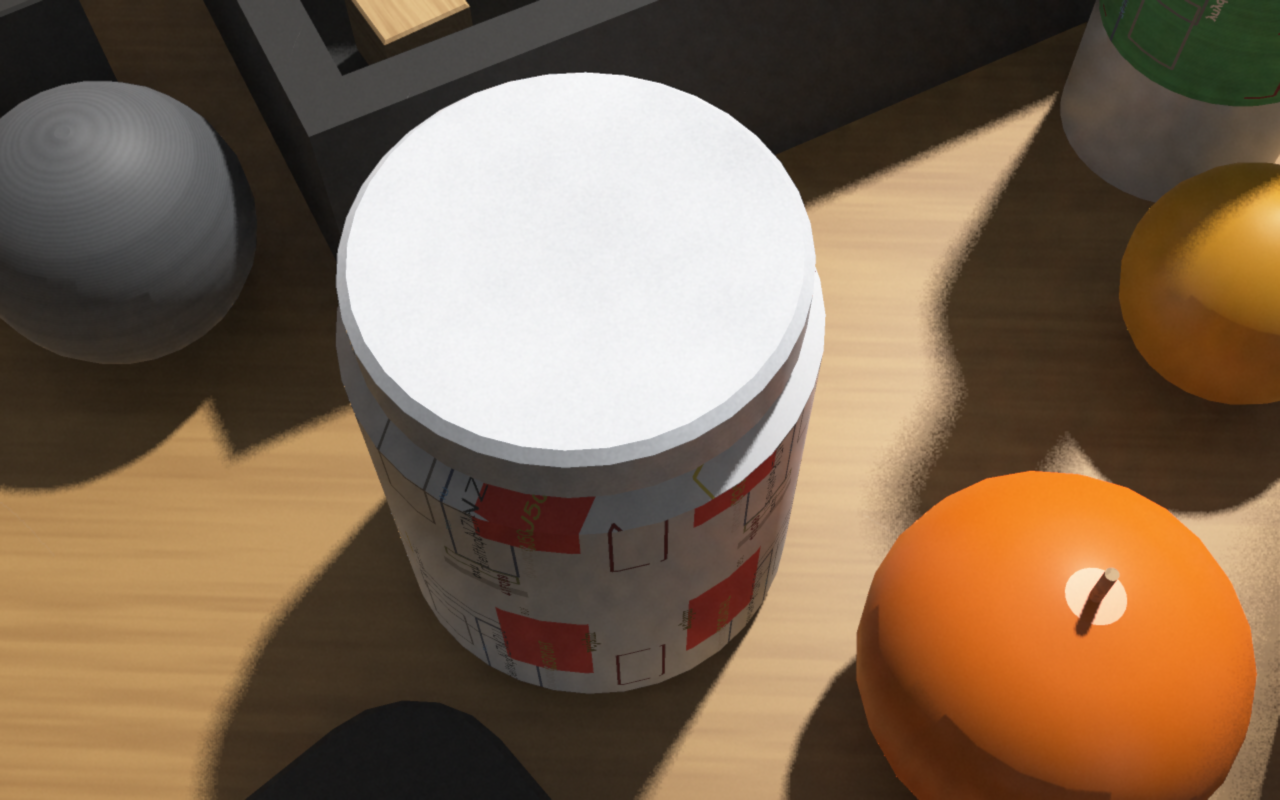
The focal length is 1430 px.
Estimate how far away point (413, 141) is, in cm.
25.3
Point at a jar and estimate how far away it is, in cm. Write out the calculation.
Pixel: (584, 371)
Edge pixels: (343, 383), (816, 383)
Size in pixels = 816 - 343 = 473 px
Real size ≈ 8.3 cm
Distance from the camera = focal length * real size / size in pixels = 1430 * 8.3 / 473 = 25.1 cm
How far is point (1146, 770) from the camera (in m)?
0.249
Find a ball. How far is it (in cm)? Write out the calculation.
Pixel: (119, 223)
Edge pixels: (128, 84), (128, 363)
Size in pixels = 363 - 84 = 279 px
Real size ≈ 6.4 cm
Distance from the camera = focal length * real size / size in pixels = 1430 * 6.4 / 279 = 32.8 cm
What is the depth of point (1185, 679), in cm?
25.0
